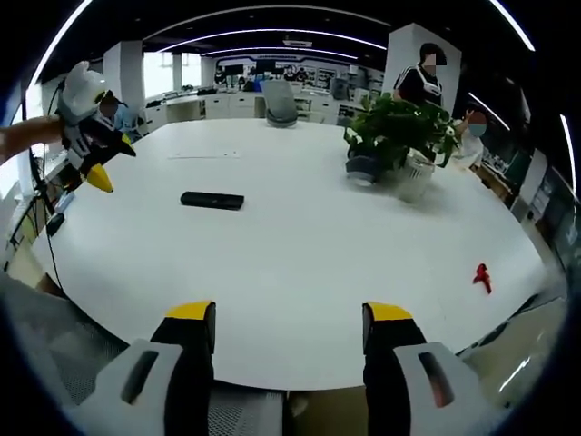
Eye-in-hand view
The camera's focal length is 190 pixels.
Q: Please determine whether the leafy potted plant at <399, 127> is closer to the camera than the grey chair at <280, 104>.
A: Yes.
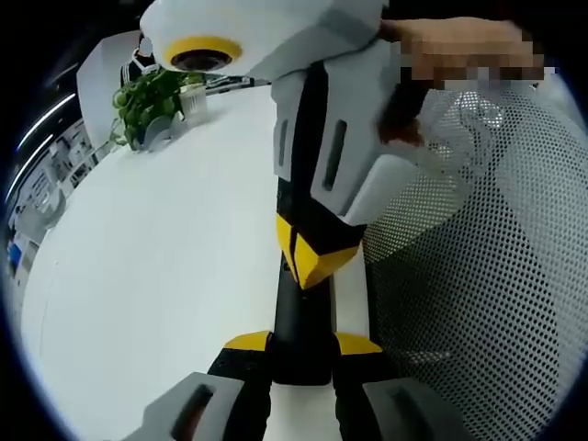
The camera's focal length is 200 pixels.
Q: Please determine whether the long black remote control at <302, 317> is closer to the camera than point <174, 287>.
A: Yes.
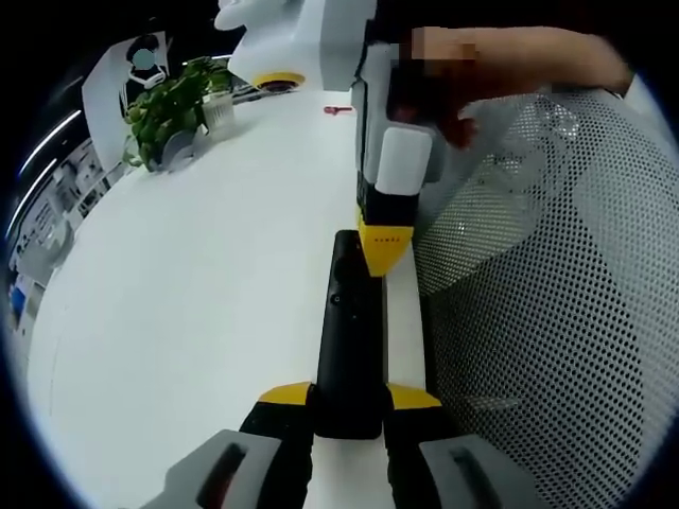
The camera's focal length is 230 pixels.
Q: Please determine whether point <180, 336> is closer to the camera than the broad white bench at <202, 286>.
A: Yes.
